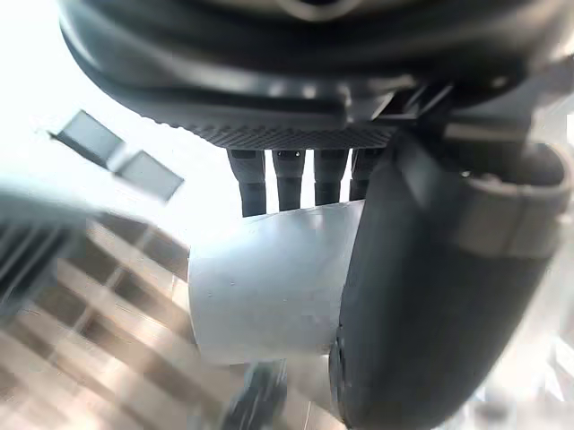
- What's the depth to the cup at column 270, row 287 (metres)? No need to be exact. Tell me briefly.
- Close to 0.09 m.
- What's the depth to point column 416, row 405 (metres)? No need to be exact. Tell me briefly.
- Close to 0.06 m.
- What's the depth to point column 274, row 316 (metres)? No need to be exact. Tell me briefly.
- Close to 0.09 m.
- What's the depth to point column 313, row 322 (metres)? No need to be exact. Tell me briefly.
- Close to 0.09 m.
